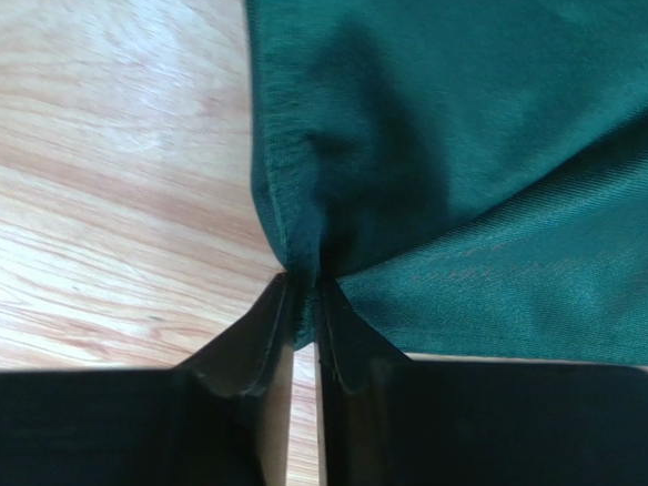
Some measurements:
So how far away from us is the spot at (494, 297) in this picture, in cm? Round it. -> 15
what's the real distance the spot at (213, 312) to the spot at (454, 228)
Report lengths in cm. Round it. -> 8
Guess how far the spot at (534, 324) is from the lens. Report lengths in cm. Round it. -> 16
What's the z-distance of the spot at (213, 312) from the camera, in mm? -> 161
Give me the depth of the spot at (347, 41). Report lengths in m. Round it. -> 0.11
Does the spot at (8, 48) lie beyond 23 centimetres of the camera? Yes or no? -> no
